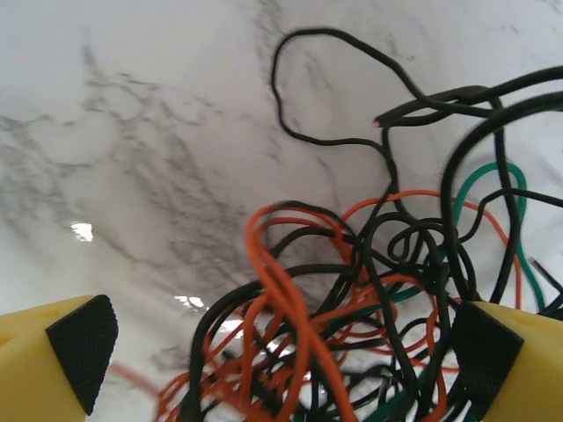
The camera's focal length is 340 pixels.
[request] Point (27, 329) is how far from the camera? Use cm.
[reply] 7.2 cm
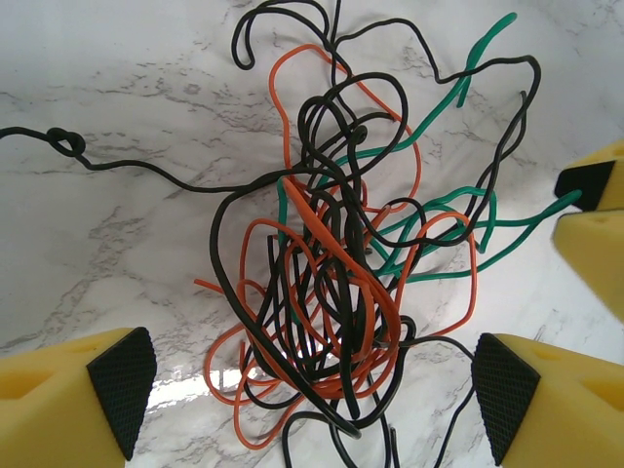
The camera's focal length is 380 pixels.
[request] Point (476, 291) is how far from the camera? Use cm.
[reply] 20.7 cm
